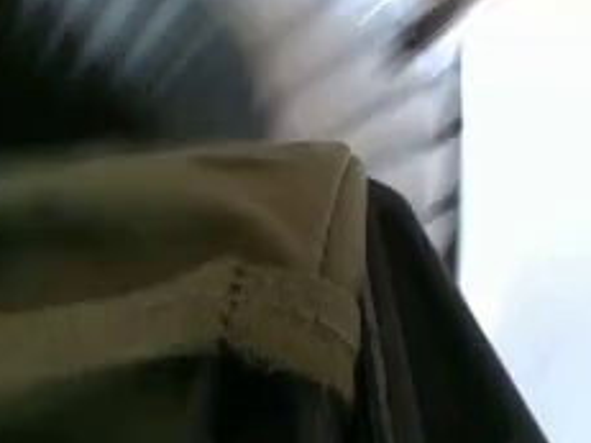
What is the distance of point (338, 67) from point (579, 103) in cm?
42.1

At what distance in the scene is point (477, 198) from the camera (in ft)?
2.843

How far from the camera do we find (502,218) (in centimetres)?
83.6

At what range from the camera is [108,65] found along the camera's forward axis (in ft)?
1.930

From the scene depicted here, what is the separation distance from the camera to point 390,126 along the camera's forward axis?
441 mm

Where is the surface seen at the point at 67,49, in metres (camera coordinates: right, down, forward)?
(-0.168, -0.125, 0.603)

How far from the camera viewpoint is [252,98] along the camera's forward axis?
51.3cm

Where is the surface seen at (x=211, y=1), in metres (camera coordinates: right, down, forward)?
(-0.053, -0.134, 0.508)

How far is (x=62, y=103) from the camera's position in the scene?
623 mm

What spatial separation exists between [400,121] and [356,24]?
0.199 ft

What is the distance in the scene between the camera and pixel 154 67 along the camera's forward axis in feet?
1.834

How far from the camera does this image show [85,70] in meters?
0.600

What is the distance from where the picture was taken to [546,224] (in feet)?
2.602

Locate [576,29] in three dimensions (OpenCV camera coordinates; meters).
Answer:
(0.273, -0.187, 0.824)
